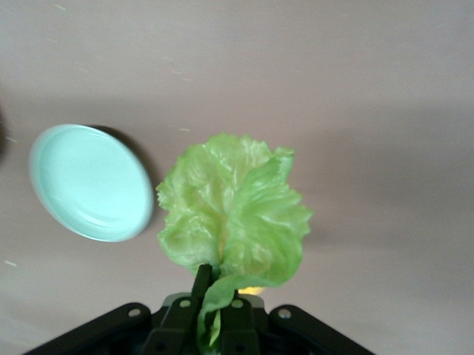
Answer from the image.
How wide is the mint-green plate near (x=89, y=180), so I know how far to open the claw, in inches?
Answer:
8
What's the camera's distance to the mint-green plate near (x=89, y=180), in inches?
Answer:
18
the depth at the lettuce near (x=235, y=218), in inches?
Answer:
7
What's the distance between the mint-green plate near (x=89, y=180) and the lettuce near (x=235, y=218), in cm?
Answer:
38
